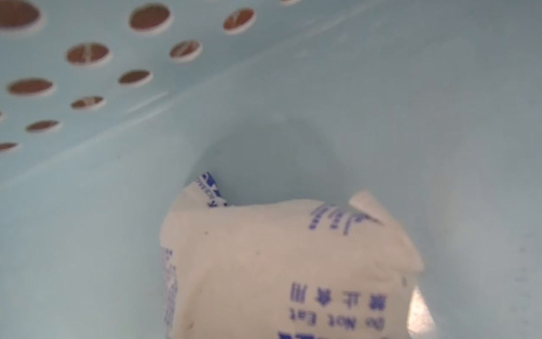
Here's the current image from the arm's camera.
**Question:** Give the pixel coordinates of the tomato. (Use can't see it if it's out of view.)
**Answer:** can't see it

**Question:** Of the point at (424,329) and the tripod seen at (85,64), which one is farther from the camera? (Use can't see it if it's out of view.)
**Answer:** can't see it

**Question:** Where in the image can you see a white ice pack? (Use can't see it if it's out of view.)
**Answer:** (287,321)

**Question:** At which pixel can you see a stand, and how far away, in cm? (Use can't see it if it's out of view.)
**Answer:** can't see it

